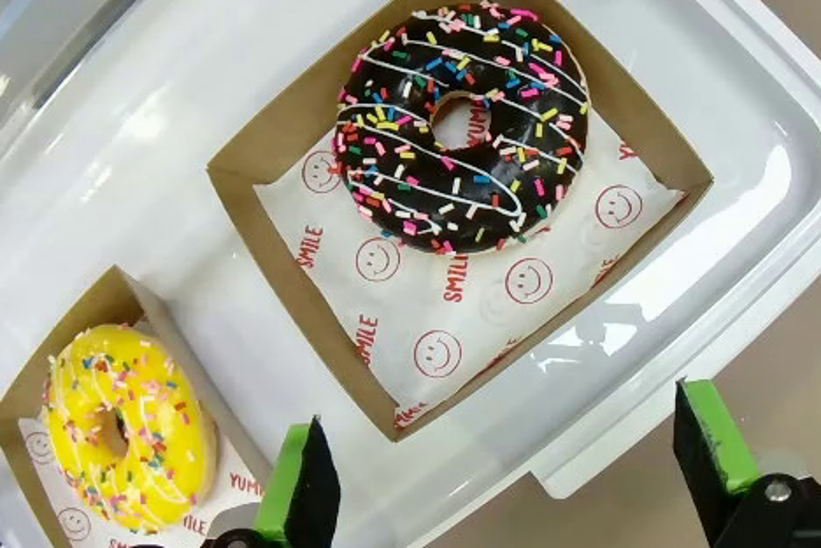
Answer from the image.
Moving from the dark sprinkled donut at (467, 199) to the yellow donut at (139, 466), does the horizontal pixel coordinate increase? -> no
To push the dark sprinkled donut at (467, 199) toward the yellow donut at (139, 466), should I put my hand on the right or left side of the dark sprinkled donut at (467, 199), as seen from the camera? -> right
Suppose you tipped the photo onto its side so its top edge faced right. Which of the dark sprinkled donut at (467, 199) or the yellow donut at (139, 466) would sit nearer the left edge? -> the yellow donut
